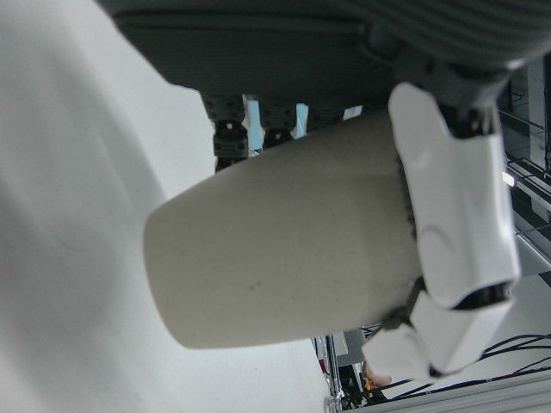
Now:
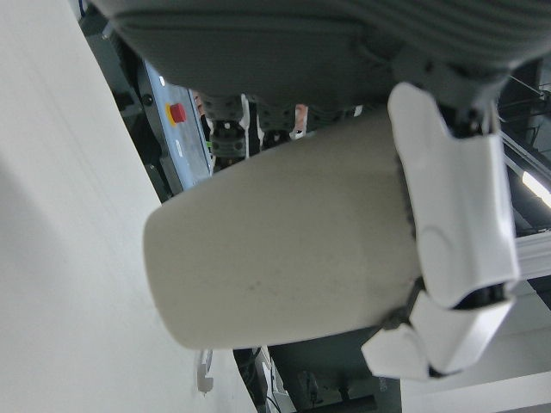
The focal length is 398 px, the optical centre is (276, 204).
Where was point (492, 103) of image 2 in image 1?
on the gripper
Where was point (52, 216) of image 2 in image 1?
[291, 382]
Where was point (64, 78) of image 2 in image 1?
hidden
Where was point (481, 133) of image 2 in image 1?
on the gripper
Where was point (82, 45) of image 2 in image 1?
hidden
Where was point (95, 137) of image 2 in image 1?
hidden
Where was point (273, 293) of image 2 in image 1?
moved
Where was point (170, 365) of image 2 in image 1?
out of view
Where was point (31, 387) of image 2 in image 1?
out of view
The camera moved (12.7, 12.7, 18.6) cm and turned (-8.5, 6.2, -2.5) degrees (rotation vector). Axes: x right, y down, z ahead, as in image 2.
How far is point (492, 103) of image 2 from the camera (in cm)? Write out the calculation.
Match in image 1: it moves with the camera, so can't triangulate
Estimated depth ≈ 7.0 cm
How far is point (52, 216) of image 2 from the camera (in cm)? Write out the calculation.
Match in image 1: (291, 382)
Lens distortion: small
Without the rotation = (291, 382) rotated by (8.5, -6.2, 2.5) degrees = (242, 315)
Shift in x = 242 − 52 = 190 px
Pixels from centre = 242 − 276 = -34 px
Depth = (focal length × move right − pixels from centre × move ahead) / shift = (398 × 12.7 − (-34) × 18.6) / 190 = (5054.6 − (-632.4)) / 190 = 5687 / 190 = 29.9 cm
